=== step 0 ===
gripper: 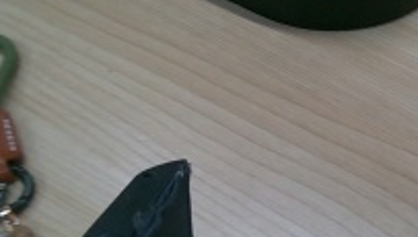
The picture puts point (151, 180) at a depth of nine centimetres.
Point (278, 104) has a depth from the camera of twenty-three centimetres.
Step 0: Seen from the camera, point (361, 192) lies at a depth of nineteen centimetres.
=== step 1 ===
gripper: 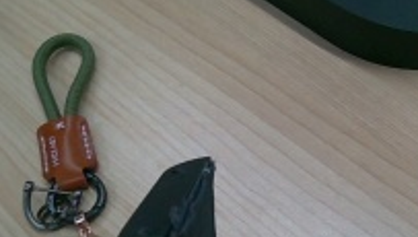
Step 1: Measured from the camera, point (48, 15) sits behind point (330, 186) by ten centimetres.
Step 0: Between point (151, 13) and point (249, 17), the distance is six centimetres.
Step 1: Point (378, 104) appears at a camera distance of twenty-four centimetres.
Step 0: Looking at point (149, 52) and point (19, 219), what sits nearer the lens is point (19, 219).
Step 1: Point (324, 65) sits twenty-six centimetres from the camera.
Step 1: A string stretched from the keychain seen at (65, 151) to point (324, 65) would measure fifteen centimetres.
